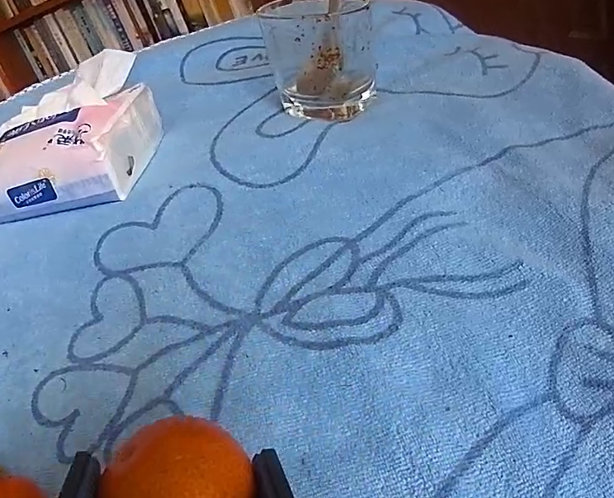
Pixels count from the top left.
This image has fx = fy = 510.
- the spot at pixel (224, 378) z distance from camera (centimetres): 18.9
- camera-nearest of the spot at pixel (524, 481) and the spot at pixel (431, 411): spot at pixel (524, 481)
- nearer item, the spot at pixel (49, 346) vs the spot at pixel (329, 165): spot at pixel (49, 346)
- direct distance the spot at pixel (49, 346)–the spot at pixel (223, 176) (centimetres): 13.9
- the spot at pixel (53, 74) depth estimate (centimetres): 137.0
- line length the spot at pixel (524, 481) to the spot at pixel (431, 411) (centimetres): 4.1
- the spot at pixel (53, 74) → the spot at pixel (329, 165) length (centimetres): 142.2
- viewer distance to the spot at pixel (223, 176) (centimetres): 29.5
